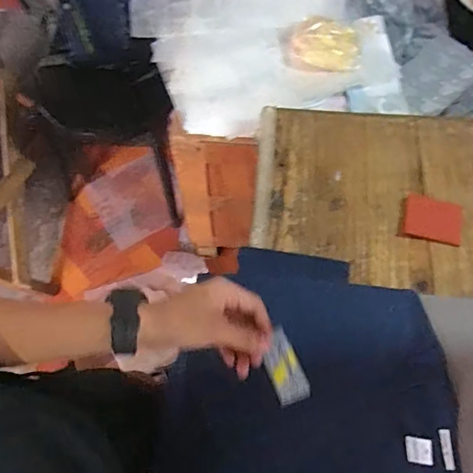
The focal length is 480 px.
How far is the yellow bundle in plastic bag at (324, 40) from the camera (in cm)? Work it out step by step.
Endpoints: (281, 44), (360, 44)
Real size ~ 17.0 cm
Apparent size = 360 - 281 = 79 px
Distance = focal length * real size / apparent size = 480 * 17.0 / 79 = 103.3 cm
